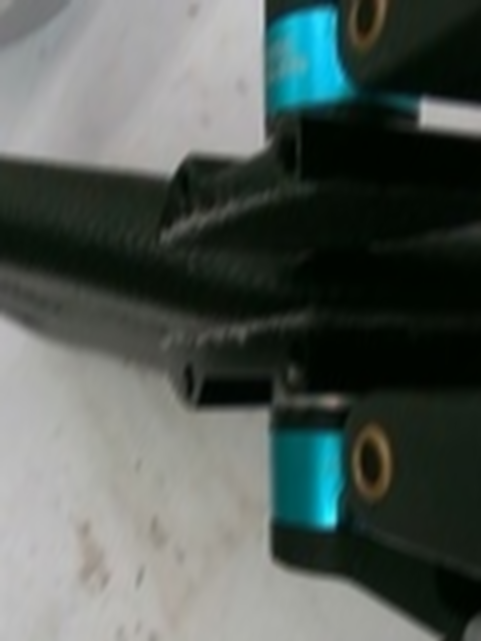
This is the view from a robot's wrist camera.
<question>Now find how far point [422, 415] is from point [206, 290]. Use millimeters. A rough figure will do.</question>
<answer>47</answer>
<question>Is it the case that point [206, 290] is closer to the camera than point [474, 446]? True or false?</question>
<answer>false</answer>
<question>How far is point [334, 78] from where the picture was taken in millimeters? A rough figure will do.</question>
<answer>86</answer>
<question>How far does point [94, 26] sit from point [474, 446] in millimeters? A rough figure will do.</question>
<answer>247</answer>
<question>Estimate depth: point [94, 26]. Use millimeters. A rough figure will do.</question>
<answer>278</answer>
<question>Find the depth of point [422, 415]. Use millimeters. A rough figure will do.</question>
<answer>68</answer>
